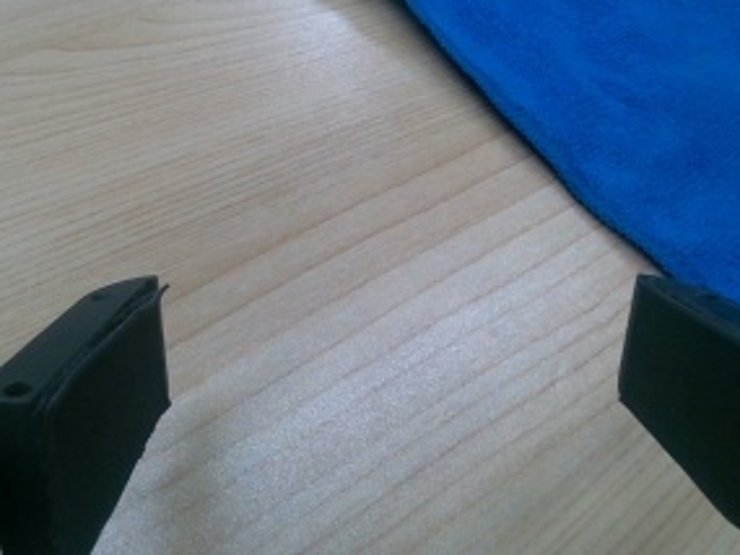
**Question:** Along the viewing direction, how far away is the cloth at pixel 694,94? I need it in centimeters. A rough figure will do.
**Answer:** 18 cm

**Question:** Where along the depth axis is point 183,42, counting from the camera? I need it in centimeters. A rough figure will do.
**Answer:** 18 cm

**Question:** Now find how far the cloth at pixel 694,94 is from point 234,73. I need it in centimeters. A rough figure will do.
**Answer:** 15 cm

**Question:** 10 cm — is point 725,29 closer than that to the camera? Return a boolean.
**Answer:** false

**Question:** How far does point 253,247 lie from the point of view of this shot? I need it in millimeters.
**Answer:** 141 mm

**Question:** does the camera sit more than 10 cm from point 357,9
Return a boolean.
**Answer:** true

